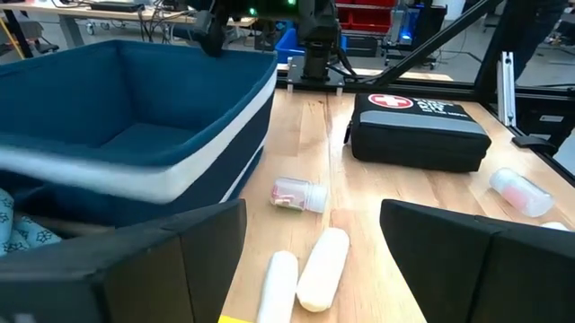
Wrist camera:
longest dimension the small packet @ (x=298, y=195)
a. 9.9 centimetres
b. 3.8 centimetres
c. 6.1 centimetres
c. 6.1 centimetres
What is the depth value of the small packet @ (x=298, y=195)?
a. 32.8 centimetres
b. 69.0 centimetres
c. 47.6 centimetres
a. 32.8 centimetres
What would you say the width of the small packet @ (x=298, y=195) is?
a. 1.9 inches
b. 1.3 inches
b. 1.3 inches
